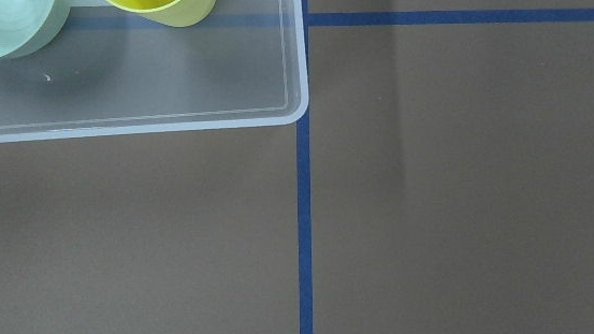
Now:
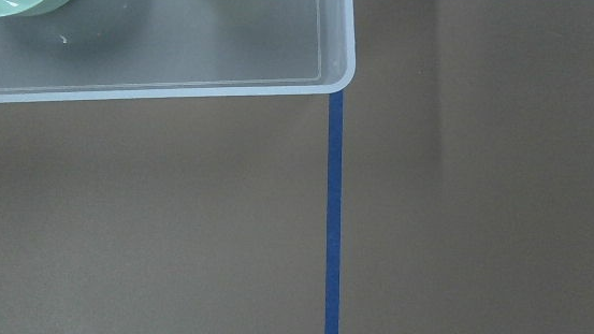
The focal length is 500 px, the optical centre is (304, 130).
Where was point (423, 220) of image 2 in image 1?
[389, 237]
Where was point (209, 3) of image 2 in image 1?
[181, 40]
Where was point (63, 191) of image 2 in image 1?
[48, 222]
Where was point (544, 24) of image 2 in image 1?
[494, 48]
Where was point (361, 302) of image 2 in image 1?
[334, 317]
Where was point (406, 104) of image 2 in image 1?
[369, 128]
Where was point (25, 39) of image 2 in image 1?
[8, 80]
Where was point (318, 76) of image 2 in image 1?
[285, 105]
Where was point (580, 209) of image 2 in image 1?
[537, 221]
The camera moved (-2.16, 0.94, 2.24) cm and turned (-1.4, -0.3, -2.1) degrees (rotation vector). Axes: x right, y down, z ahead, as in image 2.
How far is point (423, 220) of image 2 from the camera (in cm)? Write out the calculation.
Match in image 1: (389, 237)
Lens distortion: small
Without the rotation = (389, 237) rotated by (1.4, 0.3, 2.1) degrees = (388, 227)
Shift in x = 388 − 423 = -35 px
Pixels from centre = 388 − 304 = 84 px
Depth = (focal length × move right − pixels from centre × move ahead) ÷ shift = (500 × (-2.16) − 84 × 2.24) ÷ (-35) = (-1080 − 188.16) ÷ (-35) = -1268.16 ÷ (-35) = 36.2 cm
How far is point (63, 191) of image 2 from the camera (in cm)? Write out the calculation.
Match in image 1: (48, 222)
Lens distortion: small
Without the rotation = (48, 222) rotated by (1.4, 0.3, 2.1) degrees = (49, 200)
Shift in x = 49 − 63 = -14 px
Pixels from centre = 49 − 304 = -255 px
Depth = (focal length × move right − pixels from centre × move ahead) ÷ shift = (500 × (-2.16) − (-255) × 2.24) ÷ (-14) = (-1080 − (-571.2)) ÷ (-14) = -508.8 ÷ (-14) = 36.3 cm
